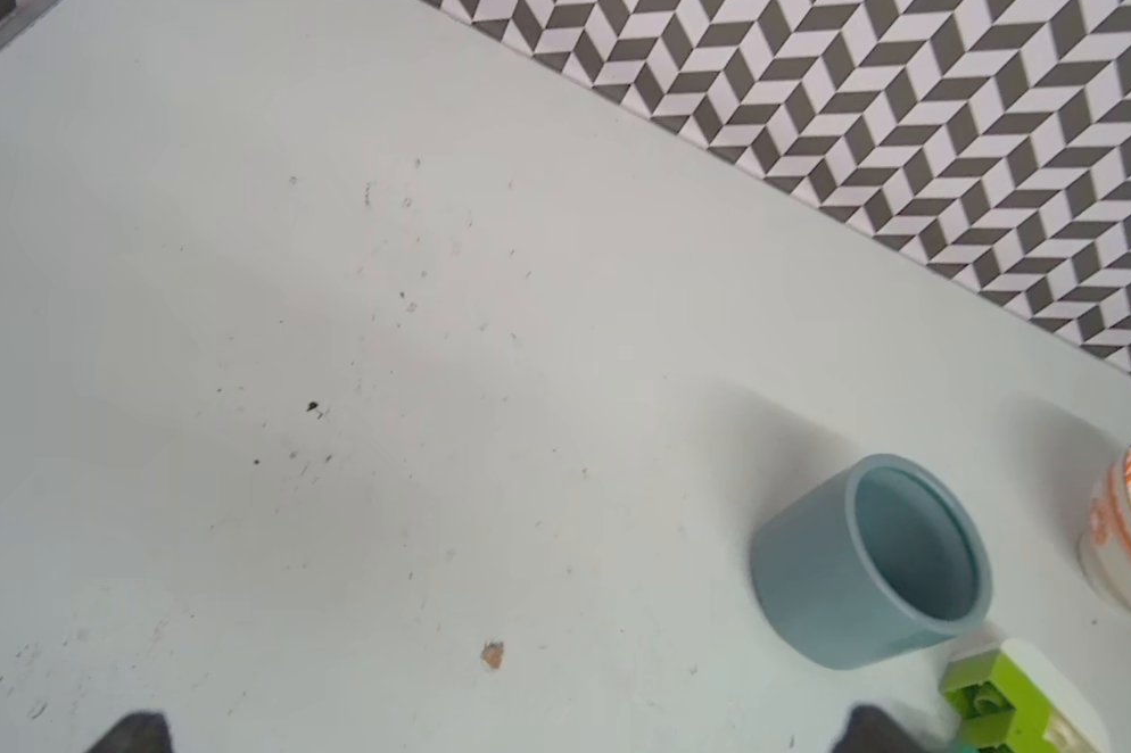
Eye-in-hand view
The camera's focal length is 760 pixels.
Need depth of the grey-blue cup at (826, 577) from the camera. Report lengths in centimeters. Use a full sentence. The camera sees the grey-blue cup at (826, 577) at a depth of 33.8 centimeters.
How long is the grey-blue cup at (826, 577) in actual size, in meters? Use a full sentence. Taking its longest dimension, the grey-blue cup at (826, 577) measures about 0.101 meters.
